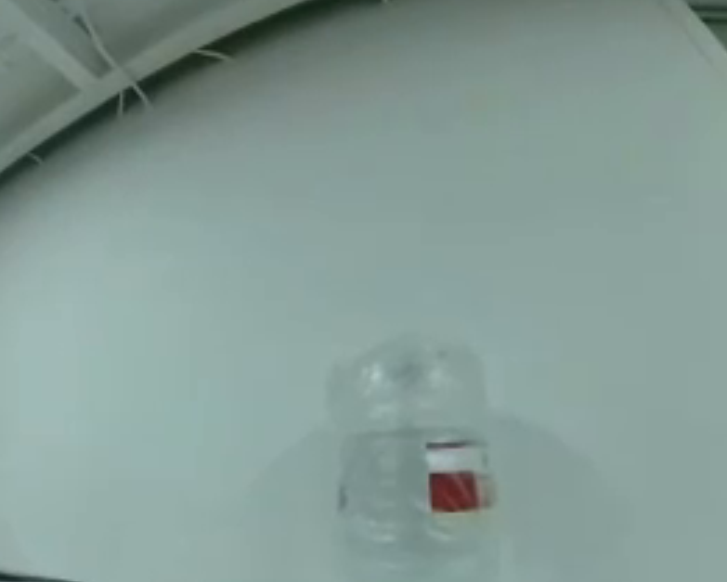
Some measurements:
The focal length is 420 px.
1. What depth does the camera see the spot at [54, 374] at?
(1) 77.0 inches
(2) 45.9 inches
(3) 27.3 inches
2
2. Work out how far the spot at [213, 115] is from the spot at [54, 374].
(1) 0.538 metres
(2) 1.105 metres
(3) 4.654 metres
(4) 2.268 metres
2
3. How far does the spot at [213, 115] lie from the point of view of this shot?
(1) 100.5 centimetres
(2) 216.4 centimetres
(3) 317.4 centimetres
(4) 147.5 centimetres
4
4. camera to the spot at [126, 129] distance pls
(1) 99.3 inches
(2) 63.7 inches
2
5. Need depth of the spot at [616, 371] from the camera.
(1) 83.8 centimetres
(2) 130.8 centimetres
1
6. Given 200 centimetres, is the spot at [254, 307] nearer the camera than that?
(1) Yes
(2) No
1
